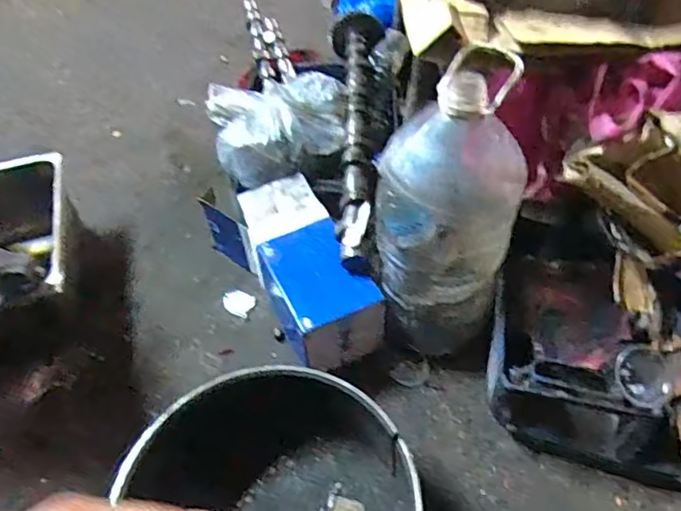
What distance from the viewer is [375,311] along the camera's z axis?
0.812 metres

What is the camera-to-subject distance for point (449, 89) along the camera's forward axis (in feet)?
2.020

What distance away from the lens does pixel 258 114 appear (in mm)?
920

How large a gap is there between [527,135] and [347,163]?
10.84 inches

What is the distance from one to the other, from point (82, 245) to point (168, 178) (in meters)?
0.228

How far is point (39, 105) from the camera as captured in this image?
1396 mm

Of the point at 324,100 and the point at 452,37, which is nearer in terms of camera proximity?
the point at 452,37

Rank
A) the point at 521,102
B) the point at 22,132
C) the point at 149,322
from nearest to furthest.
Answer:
the point at 521,102 < the point at 149,322 < the point at 22,132

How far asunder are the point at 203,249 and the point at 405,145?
1.652 ft

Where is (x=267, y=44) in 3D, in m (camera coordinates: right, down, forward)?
(-0.147, -0.421, 1.161)

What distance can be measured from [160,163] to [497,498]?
0.910 metres

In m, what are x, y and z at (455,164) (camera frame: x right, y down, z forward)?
(0.124, -0.098, 0.624)

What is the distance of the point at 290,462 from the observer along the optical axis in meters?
0.767

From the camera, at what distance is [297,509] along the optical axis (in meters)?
0.726

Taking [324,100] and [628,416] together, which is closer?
[628,416]

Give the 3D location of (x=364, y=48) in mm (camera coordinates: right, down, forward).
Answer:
(46, -395, 1104)

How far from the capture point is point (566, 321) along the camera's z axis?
730 mm

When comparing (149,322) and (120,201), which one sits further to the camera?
(120,201)

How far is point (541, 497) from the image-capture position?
71.4cm

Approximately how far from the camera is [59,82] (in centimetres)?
144.8

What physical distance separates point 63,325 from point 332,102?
60.8cm

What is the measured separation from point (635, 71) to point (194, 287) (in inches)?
28.46

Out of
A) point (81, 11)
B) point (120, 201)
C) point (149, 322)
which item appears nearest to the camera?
point (149, 322)
